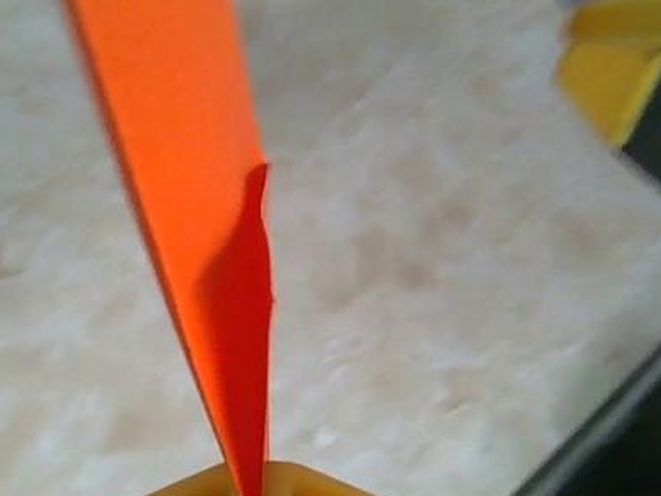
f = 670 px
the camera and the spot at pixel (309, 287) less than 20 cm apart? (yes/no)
no
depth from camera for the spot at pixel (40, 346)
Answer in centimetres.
about 33.2 cm
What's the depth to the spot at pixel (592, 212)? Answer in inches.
about 23.1 in
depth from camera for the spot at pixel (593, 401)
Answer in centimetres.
about 51.3 cm
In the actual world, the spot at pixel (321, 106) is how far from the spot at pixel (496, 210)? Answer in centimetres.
about 16.0 cm
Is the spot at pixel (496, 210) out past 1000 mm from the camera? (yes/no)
no
